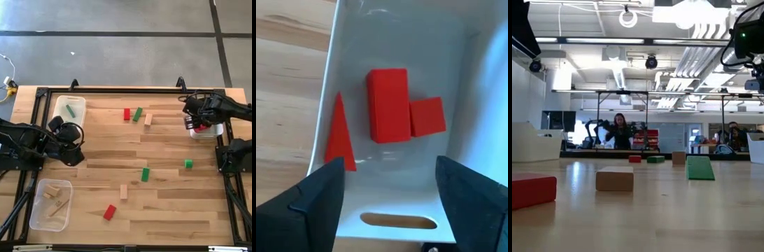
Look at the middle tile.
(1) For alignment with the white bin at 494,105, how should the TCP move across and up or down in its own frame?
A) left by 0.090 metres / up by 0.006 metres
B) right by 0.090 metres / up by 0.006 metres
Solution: B
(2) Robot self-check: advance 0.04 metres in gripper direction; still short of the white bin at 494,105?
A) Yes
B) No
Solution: A
